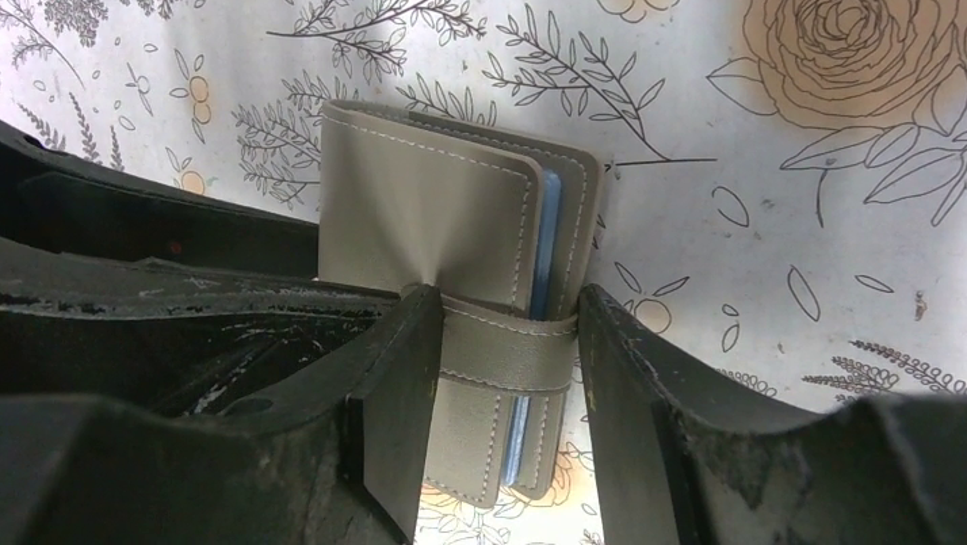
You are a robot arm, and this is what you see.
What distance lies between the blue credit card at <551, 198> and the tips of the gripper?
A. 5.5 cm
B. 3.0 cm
B
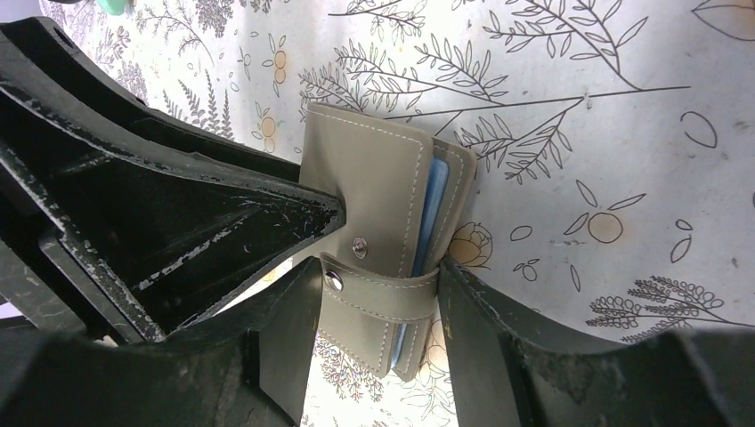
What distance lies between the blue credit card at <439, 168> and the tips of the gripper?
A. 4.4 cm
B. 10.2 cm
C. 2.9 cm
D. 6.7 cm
A
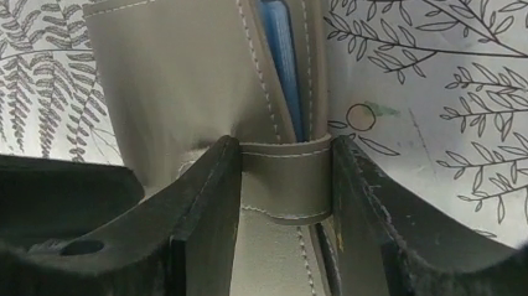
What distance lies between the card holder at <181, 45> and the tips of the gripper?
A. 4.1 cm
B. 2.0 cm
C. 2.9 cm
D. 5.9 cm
A
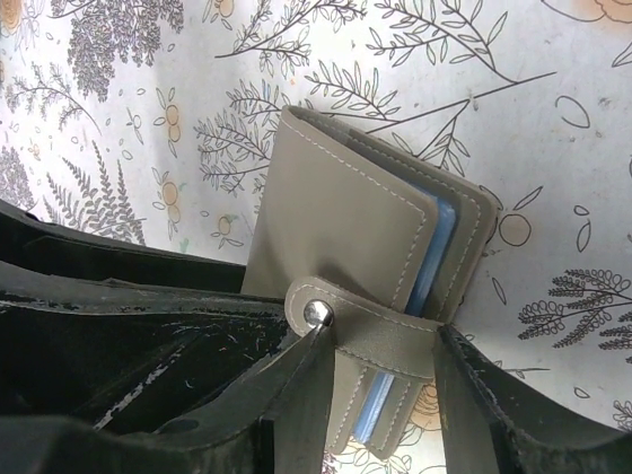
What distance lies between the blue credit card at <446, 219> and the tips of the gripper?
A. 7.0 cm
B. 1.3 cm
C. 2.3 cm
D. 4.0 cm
D
